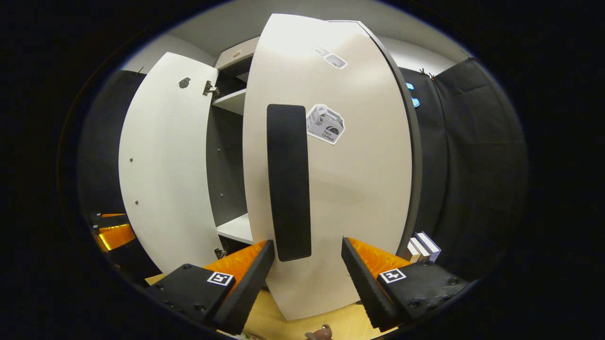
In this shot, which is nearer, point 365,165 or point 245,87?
point 365,165

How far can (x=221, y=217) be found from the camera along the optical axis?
0.43 metres

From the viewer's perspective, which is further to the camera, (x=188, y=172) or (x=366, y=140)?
(x=188, y=172)

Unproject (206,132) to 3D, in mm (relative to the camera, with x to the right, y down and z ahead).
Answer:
(-289, -139, 370)

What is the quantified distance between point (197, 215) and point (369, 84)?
500mm

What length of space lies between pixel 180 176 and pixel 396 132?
45.8 cm

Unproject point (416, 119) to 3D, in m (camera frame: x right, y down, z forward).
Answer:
(0.193, -0.105, 0.190)

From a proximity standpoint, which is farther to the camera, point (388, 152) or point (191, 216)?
point (191, 216)

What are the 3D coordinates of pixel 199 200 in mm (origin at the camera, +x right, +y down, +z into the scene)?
(-284, 84, 337)

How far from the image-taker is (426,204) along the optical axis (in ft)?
2.64

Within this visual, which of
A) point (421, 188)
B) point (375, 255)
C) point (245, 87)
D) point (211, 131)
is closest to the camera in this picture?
point (375, 255)

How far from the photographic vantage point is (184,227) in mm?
271

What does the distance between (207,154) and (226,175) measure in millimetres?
115

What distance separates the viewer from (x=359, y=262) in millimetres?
91

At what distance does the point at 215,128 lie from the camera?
404 mm

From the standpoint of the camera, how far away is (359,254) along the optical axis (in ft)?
0.34

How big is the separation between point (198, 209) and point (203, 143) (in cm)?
21.2

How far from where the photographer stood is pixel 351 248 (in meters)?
0.12

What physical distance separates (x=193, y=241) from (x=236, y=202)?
24.7 centimetres

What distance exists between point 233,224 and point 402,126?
553 millimetres

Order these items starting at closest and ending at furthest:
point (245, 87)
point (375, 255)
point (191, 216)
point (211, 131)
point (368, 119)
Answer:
point (375, 255)
point (368, 119)
point (191, 216)
point (211, 131)
point (245, 87)

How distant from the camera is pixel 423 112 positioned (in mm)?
736

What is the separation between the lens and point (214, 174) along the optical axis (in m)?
0.41
